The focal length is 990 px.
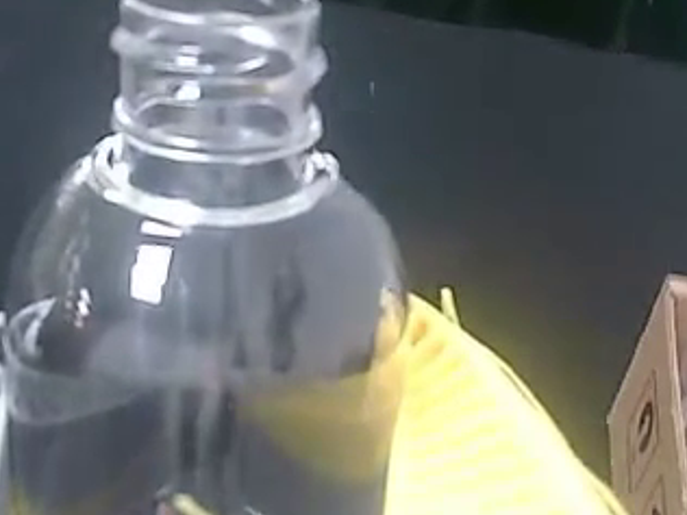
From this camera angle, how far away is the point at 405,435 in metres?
0.106

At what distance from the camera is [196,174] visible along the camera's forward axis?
0.092 m

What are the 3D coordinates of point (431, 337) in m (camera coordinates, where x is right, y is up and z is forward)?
(0.010, -0.009, 0.118)

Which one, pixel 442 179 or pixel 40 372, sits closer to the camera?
pixel 40 372

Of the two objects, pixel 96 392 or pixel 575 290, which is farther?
pixel 575 290

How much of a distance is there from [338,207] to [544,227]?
0.863 feet

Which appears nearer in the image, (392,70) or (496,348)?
(496,348)

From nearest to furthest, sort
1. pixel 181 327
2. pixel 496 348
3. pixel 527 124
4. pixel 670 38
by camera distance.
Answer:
pixel 181 327, pixel 496 348, pixel 527 124, pixel 670 38

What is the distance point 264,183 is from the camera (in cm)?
9.3

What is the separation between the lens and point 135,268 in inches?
3.64

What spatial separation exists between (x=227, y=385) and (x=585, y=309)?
0.812 ft

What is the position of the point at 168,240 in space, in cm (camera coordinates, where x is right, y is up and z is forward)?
(-1.6, 0.2, 9.2)

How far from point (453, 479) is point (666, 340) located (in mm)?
159

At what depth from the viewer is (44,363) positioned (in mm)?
96

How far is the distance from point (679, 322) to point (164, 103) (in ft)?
0.612

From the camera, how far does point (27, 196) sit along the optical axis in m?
0.326

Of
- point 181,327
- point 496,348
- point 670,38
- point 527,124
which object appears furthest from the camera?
point 670,38

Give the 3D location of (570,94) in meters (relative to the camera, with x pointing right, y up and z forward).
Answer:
(0.093, 0.068, 0.422)

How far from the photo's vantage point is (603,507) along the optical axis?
97mm

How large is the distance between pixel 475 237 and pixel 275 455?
0.255 meters

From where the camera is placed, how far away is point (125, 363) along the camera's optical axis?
0.301 ft

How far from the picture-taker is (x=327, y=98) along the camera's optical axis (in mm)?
396
